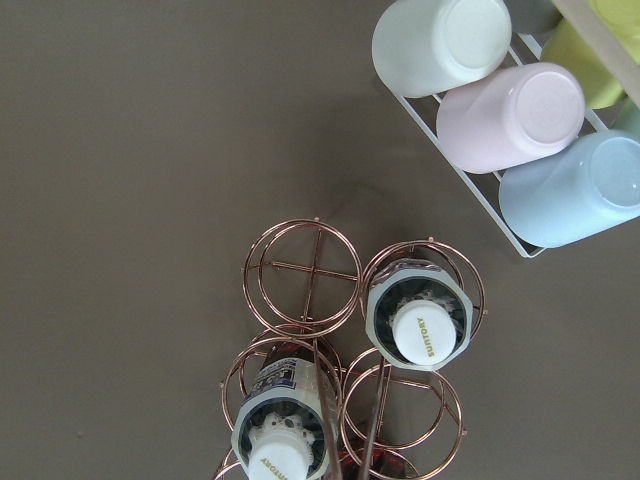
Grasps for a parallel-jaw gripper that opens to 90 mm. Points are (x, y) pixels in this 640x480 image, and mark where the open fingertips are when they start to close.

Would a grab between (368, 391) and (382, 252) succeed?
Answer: No

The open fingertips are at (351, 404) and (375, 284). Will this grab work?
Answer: No

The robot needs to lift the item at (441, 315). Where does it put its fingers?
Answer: [[411, 380], [439, 259]]

